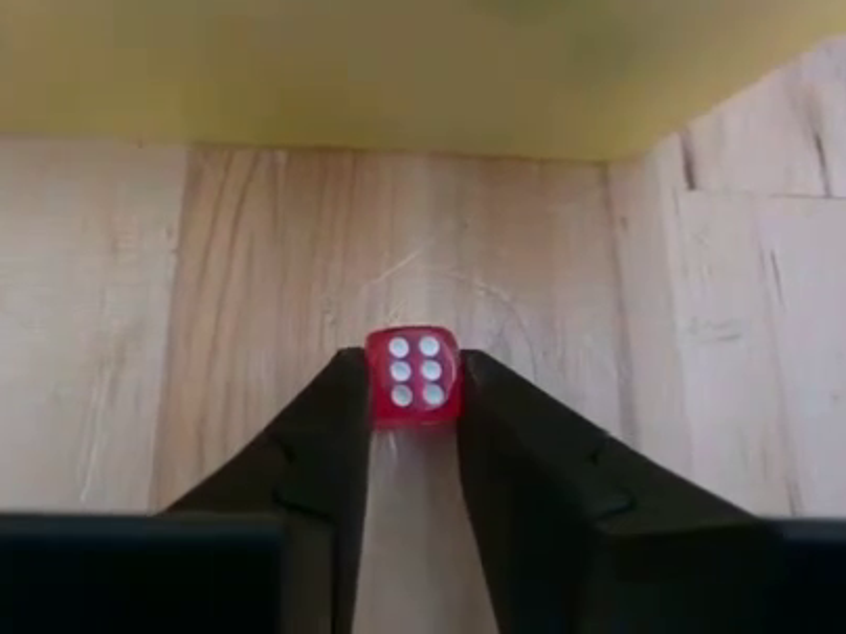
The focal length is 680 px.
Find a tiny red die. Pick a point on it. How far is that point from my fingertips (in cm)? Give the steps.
Where the fingertips would meet: pixel (415, 376), depth ≈ 10.9 cm
Tiny red die: pixel (411, 379), depth ≈ 10.1 cm
Ahead = object depth − fingertip depth = 10.1 − 10.9 = -0.8 cm
Right of the fingertips ≈ -0.1 cm
Down from the fingertips ≈ -0.1 cm
Distance = √(ahead² + right² + down²) = √((-0.8)² + (-0.1)² + (-0.1)²) = 0.8 cm
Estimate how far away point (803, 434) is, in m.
0.113
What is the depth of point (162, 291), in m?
0.116
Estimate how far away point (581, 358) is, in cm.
11.6
